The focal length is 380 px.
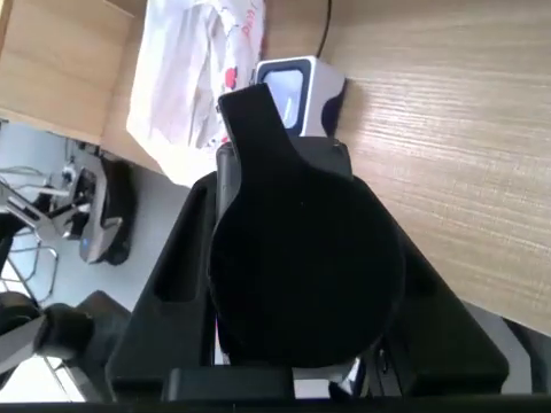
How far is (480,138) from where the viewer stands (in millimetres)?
357

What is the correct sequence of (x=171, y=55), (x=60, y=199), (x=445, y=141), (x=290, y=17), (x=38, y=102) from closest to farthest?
(x=445, y=141) < (x=290, y=17) < (x=171, y=55) < (x=38, y=102) < (x=60, y=199)

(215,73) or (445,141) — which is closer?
(445,141)

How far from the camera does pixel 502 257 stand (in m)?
0.333

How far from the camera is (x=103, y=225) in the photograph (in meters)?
1.926

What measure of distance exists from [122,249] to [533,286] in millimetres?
2035

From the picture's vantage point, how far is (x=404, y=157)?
1.309 ft

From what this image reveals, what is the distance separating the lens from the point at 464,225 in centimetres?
35.5

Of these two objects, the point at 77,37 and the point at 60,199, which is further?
the point at 60,199

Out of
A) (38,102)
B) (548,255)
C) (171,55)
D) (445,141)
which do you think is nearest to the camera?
(548,255)

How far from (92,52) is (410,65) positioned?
0.734m

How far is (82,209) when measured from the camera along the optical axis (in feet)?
6.648

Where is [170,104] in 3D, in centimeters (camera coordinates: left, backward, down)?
(18.4, -64.2, -17.9)

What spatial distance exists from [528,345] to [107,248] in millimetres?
1846

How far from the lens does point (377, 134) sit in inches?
16.64

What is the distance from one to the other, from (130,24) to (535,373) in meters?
1.223

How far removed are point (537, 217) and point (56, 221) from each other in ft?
7.035

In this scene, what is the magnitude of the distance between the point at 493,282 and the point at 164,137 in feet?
1.722

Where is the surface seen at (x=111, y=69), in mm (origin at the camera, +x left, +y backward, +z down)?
(394, -869, -332)

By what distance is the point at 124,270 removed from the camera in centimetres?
207.9

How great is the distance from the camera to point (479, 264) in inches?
13.52

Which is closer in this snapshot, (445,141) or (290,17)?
(445,141)

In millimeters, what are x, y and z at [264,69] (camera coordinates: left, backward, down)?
(14, -456, -168)
